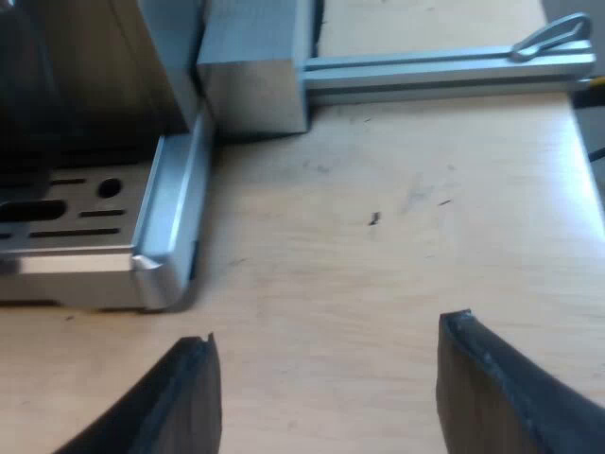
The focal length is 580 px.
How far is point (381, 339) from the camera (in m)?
0.38
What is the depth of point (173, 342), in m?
0.40
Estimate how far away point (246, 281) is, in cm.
42.3
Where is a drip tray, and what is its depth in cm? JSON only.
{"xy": [99, 226], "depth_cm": 39.4}
